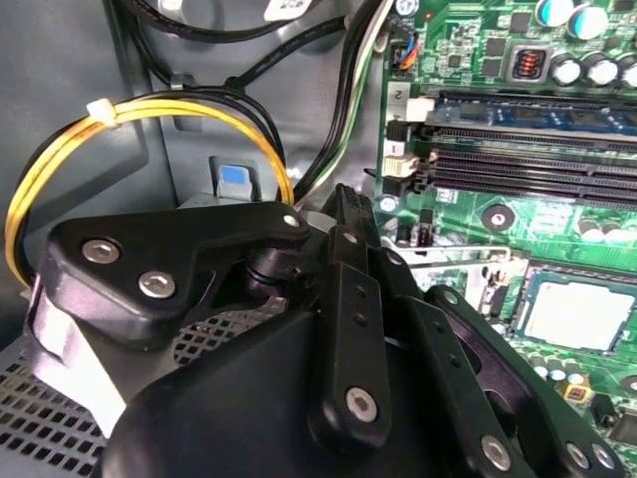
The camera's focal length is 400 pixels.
1. what depth is point column 137, row 39 at
From the viewpoint of this photo, point column 137, row 39 is 167 mm away.
2. what depth is point column 262, row 383 at
From the viewpoint of this photo, point column 262, row 383 is 66 mm away.
3. what depth is point column 90, row 250 at
From the viewpoint of this photo, point column 90, row 250 is 69 mm away.
4. what depth is point column 347, row 146 at
From the viewpoint of this photo, point column 347, row 146 is 168 mm away.
5. what depth is point column 473, row 211 at
From the viewpoint of this photo, point column 473, row 211 is 158 mm away.
6. what depth is point column 107, row 21 at
From the viewpoint of this photo, point column 107, row 21 is 153 mm away.
7. Compute the depth of point column 598, row 126 in camera coordinates.
The z-distance from the camera to point column 598, row 126 is 106 mm.
